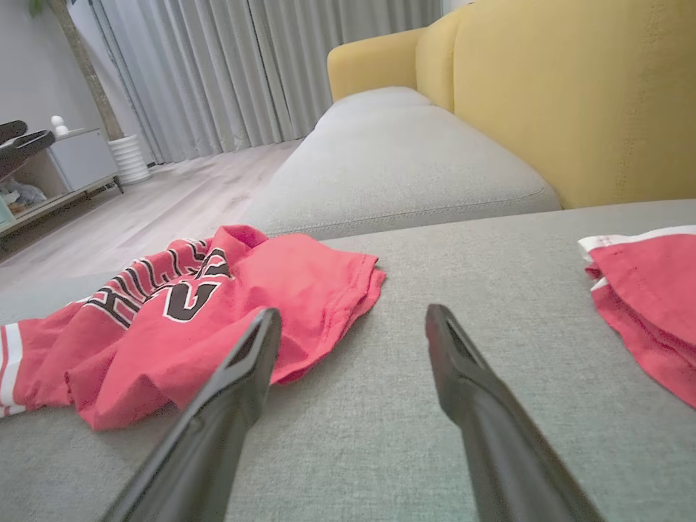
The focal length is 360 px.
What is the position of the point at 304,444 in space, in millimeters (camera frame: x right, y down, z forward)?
(-22, 93, 173)

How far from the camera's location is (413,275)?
0.968ft

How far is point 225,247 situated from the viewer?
35.2 centimetres

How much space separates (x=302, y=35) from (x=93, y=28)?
1.829 metres

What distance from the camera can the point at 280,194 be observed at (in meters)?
0.678

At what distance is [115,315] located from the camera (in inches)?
11.27

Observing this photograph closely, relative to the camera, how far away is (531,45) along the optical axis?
0.676m

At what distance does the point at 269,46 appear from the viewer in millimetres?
3257

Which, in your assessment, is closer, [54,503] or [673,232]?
[54,503]

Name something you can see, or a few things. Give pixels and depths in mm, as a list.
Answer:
- low cabinet (28, 189): 2208 mm

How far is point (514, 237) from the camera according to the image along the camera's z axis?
336 mm

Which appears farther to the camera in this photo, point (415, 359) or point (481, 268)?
point (481, 268)

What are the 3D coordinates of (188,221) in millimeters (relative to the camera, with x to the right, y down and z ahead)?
(-824, -202, 1873)

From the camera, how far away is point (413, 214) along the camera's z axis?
0.560m

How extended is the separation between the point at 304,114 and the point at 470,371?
3716 millimetres

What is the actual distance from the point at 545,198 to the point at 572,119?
12.2cm

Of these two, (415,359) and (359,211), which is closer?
(415,359)

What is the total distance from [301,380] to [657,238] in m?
0.241
